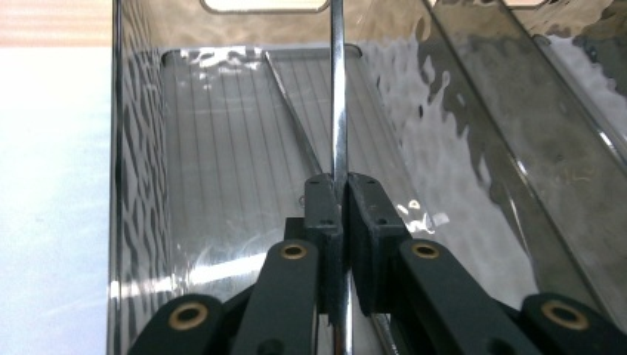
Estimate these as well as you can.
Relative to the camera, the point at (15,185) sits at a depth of 16.6 centimeters.
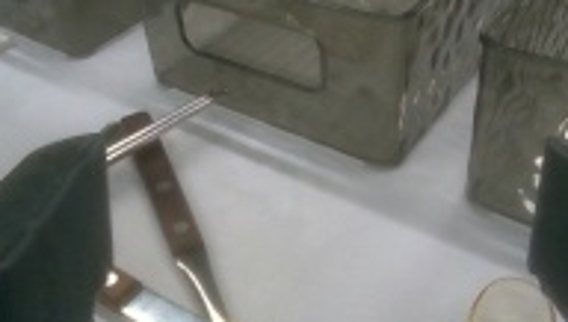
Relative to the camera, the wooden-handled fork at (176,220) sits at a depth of 26.0 centimeters.
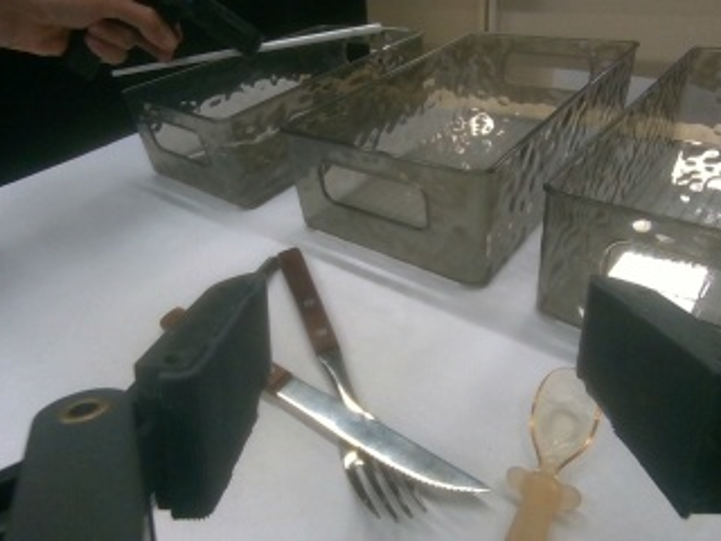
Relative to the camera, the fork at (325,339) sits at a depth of 25.9 centimeters.
